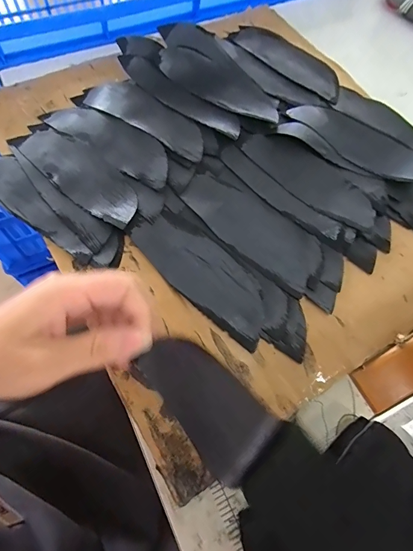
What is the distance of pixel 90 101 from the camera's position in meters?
0.339

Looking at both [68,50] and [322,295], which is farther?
[68,50]

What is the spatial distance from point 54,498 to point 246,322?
27.2 centimetres

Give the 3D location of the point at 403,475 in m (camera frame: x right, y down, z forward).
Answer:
(0.113, 0.115, 0.204)

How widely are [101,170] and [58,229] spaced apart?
0.065 metres

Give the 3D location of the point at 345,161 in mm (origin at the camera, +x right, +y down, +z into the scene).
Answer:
(126, -104, 322)

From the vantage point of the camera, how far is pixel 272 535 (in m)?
0.203

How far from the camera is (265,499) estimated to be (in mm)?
214

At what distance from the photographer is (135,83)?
0.355 metres

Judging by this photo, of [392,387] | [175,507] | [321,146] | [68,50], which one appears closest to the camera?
[175,507]

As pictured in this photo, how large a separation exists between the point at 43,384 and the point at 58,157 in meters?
0.211

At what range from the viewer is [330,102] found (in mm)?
357

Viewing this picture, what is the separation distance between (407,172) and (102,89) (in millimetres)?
294

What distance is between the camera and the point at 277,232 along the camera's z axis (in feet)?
0.952

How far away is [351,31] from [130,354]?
1.560ft

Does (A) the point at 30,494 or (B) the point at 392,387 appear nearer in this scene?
(B) the point at 392,387

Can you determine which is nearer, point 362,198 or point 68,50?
point 362,198

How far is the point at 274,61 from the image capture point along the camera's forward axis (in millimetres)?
384

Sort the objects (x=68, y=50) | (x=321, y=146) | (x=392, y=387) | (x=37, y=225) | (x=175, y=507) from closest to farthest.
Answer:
1. (x=175, y=507)
2. (x=392, y=387)
3. (x=37, y=225)
4. (x=321, y=146)
5. (x=68, y=50)

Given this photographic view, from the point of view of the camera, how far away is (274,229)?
29.1cm

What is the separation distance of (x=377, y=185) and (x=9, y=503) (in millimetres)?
430

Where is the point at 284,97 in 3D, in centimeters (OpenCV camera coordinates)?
(7.9, -18.0, 35.7)

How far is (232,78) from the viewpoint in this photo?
0.359 meters
